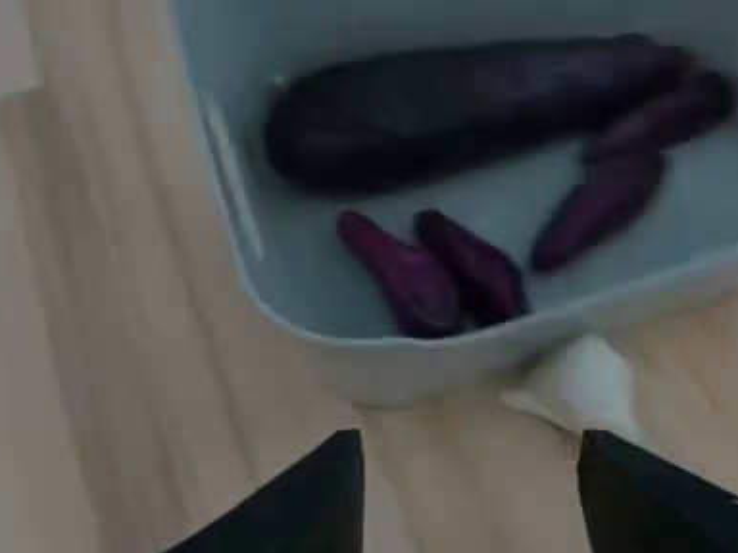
Exercise: find the lateral displacement from the fingertips to the lumpy garlic bulb.
4.1 centimetres right
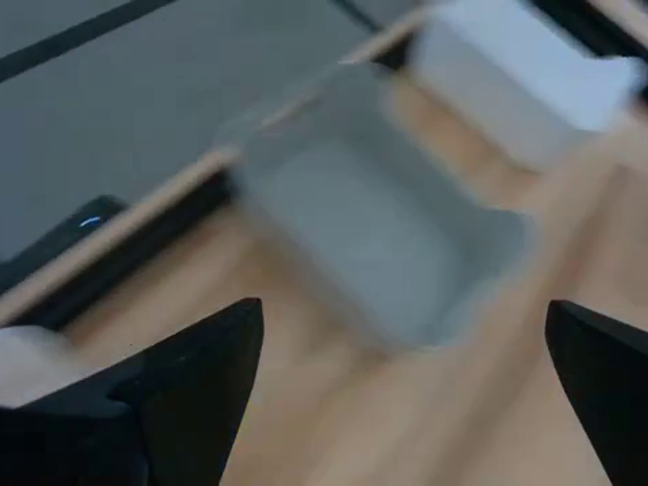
Exercise: find the lateral displacement from the fingertips to the grey basket seen at [370, 250].
1.3 centimetres left
